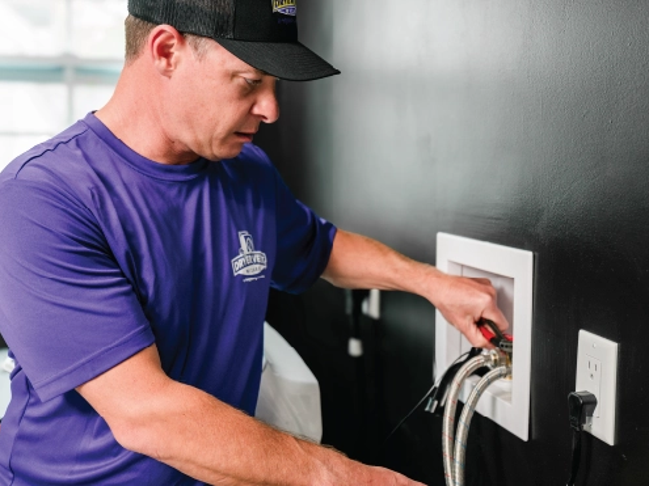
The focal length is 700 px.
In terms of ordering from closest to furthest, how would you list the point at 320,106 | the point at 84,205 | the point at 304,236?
the point at 84,205 < the point at 304,236 < the point at 320,106

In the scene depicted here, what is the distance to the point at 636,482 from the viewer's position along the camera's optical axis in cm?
86

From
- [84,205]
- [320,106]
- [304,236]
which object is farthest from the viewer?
[320,106]

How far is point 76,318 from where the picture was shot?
931 mm

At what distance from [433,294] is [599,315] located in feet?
1.21

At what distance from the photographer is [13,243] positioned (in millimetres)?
938

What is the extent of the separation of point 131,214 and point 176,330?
0.65 ft

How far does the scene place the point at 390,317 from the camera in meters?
1.67

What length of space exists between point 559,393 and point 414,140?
0.62 m

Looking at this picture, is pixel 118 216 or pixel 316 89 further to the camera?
pixel 316 89

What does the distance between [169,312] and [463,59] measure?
0.66m

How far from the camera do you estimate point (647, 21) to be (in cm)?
79

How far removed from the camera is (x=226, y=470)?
0.88 meters

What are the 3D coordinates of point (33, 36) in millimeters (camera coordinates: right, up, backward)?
(-1162, 827, -2790)

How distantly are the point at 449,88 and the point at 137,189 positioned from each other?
0.58 metres

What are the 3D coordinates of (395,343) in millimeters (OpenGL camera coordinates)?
(167, -239, -1643)

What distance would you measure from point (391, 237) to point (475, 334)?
0.50 metres

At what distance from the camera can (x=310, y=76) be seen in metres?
1.01

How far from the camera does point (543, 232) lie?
101 centimetres

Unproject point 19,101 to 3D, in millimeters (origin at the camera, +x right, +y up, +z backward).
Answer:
(-1233, 572, -2822)

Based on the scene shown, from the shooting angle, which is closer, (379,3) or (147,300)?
(147,300)

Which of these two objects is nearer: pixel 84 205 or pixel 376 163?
pixel 84 205

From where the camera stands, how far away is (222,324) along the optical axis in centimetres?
119
